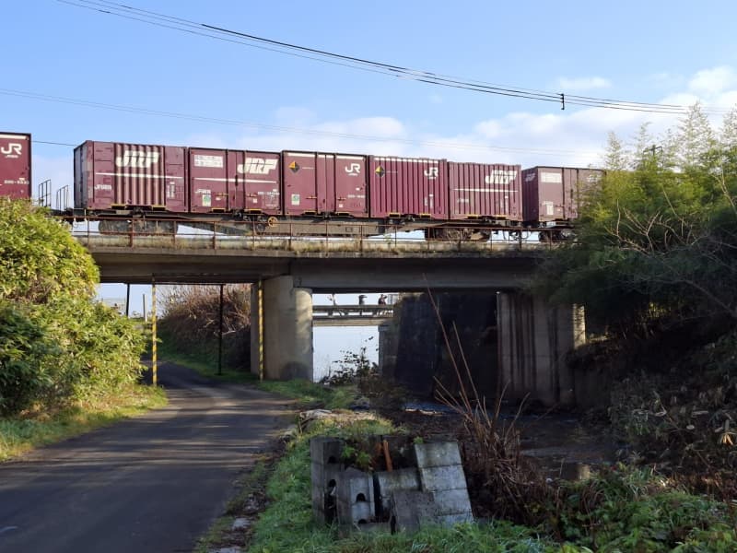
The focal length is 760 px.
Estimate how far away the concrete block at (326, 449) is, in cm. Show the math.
Edges: (309, 450), (343, 450)
Physical size ≈ 31.3 cm
Apparent size = 343 - 309 = 34 px
Distance = focal length × physical size / apparent size = 760 × 31.3 / 34 = 699.6 cm
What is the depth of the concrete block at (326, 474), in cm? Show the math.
Edges: (309, 469), (344, 469)
Physical size ≈ 31.4 cm
Apparent size = 344 - 309 = 35 px
Distance = focal length × physical size / apparent size = 760 × 31.4 / 35 = 681.8 cm
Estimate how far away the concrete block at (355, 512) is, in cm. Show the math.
Edges: (337, 513), (373, 513)
Physical size ≈ 30.6 cm
Apparent size = 373 - 337 = 36 px
Distance = focal length × physical size / apparent size = 760 × 30.6 / 36 = 646.0 cm
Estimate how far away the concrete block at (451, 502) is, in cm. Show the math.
Edges: (434, 503), (471, 504)
Physical size ≈ 31.6 cm
Apparent size = √((471 - 434)² + (504 - 503)²) = 37 px
Distance = focal length × physical size / apparent size = 760 × 31.6 / 37 = 649.1 cm
